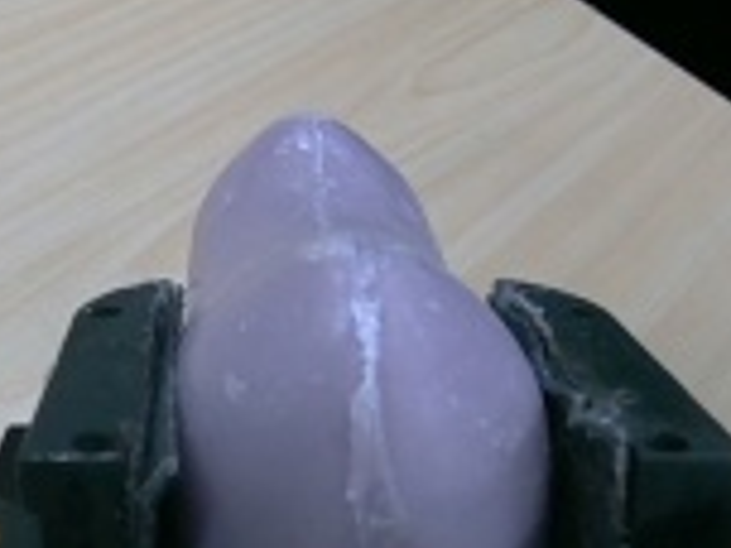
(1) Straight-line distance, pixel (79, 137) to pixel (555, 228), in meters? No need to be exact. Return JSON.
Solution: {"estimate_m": 0.17}
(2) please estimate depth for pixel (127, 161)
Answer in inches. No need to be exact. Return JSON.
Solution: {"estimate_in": 13}
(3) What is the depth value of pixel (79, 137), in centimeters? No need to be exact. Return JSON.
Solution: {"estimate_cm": 33}
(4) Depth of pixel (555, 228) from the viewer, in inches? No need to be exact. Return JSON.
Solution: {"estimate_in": 15}
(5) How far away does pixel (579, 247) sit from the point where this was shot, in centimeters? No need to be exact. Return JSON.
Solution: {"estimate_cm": 38}
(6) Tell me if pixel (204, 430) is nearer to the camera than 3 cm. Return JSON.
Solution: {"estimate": false}
